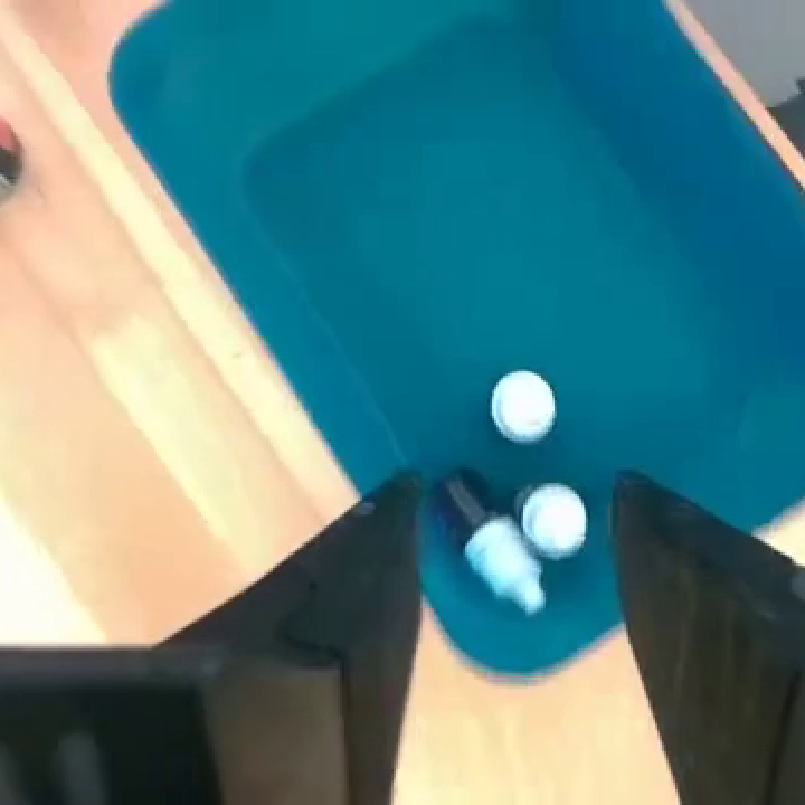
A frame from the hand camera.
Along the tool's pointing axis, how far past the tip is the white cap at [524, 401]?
roughly 9.3 cm
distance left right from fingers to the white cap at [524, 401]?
right 0.9 cm
